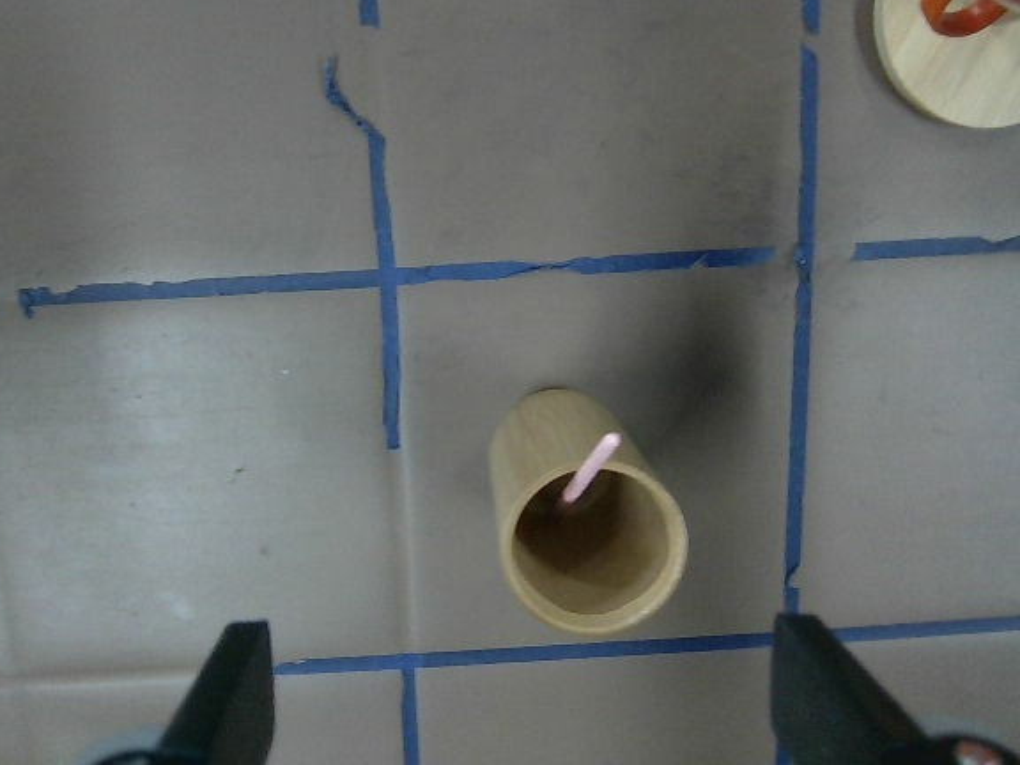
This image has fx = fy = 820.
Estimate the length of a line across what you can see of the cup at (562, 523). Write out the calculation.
Real size ≈ 7.7 cm
Endpoints: (503, 566), (646, 464)
Size in pixels = √((646 - 503)² + (566 - 464)²) = 176 px
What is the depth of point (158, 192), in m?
0.449
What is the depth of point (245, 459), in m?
0.479
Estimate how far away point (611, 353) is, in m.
0.470
